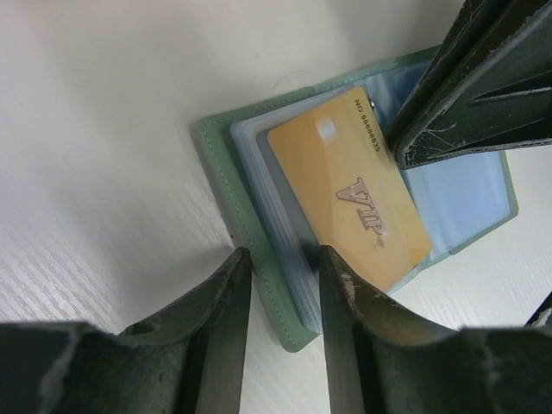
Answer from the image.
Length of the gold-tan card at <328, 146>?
roughly 8.3 cm

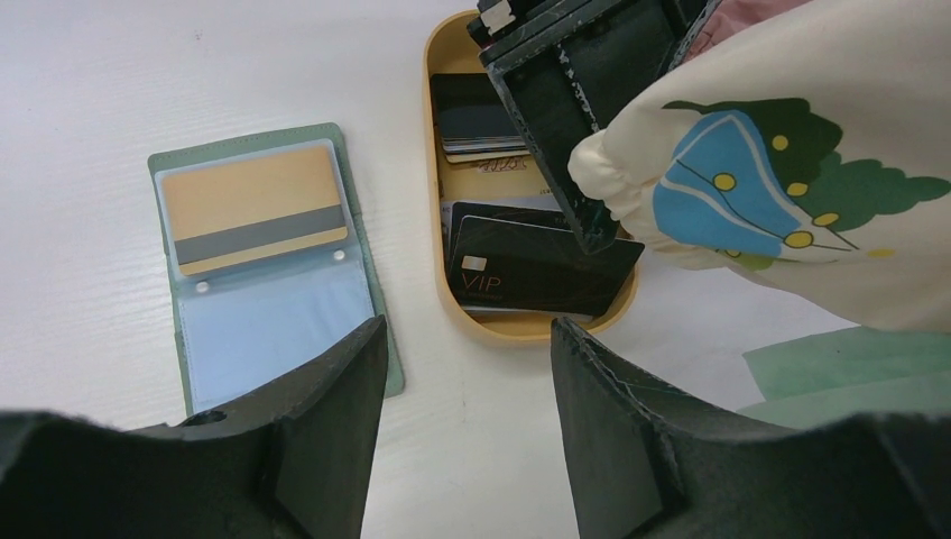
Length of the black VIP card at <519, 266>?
roughly 8.9 cm

